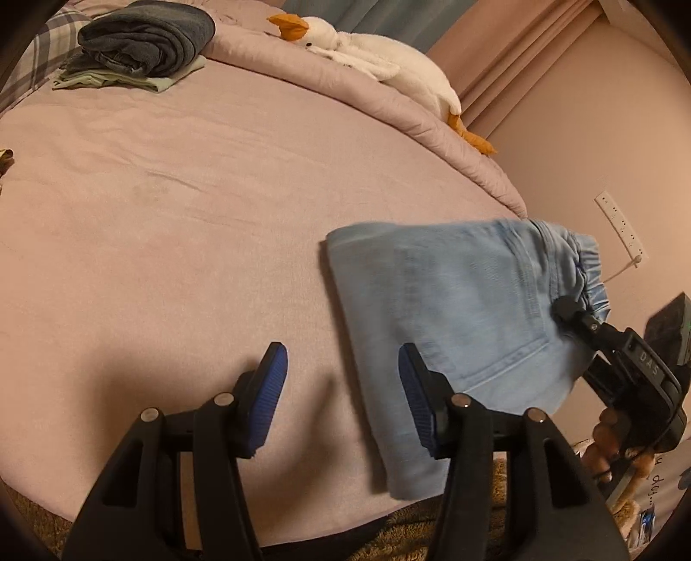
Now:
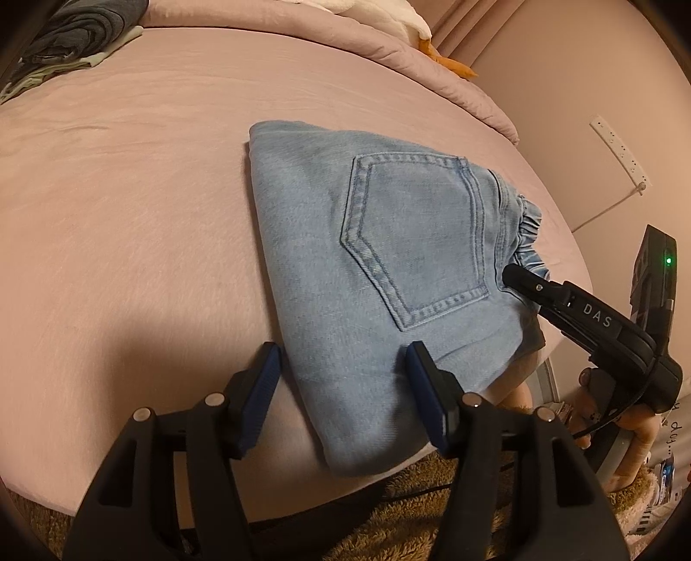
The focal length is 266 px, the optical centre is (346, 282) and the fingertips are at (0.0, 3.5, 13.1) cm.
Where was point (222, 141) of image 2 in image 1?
[310, 236]
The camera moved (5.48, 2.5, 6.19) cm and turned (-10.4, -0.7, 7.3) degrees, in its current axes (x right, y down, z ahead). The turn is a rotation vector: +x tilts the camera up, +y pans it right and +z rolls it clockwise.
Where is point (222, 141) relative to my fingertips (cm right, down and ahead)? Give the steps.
Match in image 1: (310, 236)
Lens distortion: too large to triangulate
Depth by eye: about 16.0 cm
Right of the camera: about -9.1 cm
Down from the camera: about -10.3 cm
From the fingertips = (right, down, depth) - fingertips = (-9.1, -10.3, 16.0) - (0.0, 3.5, 13.1) = (-9.1, -13.8, 2.9) cm
Between the fingers? no
